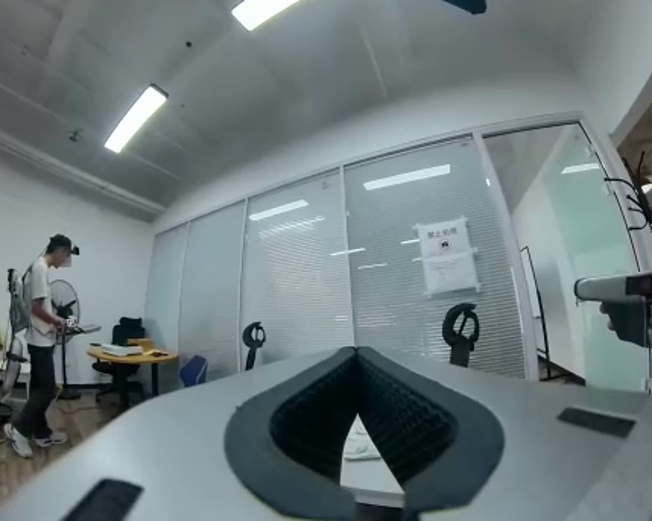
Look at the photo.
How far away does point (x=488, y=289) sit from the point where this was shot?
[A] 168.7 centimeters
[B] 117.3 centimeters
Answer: B
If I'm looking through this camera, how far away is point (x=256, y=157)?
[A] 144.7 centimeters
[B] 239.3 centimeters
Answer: B
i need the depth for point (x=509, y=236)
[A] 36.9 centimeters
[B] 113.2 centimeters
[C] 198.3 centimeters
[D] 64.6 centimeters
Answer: B
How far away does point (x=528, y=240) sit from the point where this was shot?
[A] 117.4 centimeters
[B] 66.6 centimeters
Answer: A
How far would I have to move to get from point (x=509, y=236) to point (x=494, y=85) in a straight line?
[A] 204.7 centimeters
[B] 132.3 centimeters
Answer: B
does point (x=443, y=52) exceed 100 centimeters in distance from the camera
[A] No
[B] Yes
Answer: B
